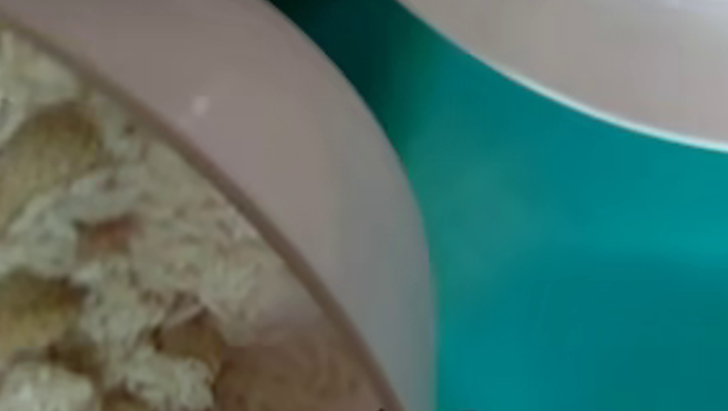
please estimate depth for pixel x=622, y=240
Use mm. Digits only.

154

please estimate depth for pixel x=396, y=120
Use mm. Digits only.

143

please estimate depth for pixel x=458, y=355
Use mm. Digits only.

173

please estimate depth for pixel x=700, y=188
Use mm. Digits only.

146

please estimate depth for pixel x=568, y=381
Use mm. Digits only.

175

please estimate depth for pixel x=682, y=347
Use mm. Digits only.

167

